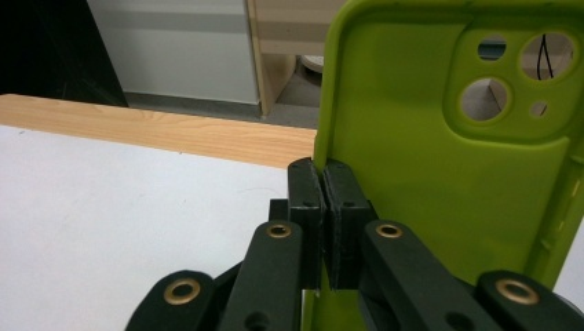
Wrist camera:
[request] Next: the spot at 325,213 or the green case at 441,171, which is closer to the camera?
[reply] the spot at 325,213
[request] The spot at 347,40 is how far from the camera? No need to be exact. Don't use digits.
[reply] four inches
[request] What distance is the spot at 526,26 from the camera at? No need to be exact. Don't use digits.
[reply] four inches
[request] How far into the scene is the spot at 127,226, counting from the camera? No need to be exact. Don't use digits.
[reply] nine inches
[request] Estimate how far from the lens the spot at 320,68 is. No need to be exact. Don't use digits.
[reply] sixty-seven inches
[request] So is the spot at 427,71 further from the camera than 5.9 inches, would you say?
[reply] no
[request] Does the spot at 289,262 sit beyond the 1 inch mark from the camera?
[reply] yes
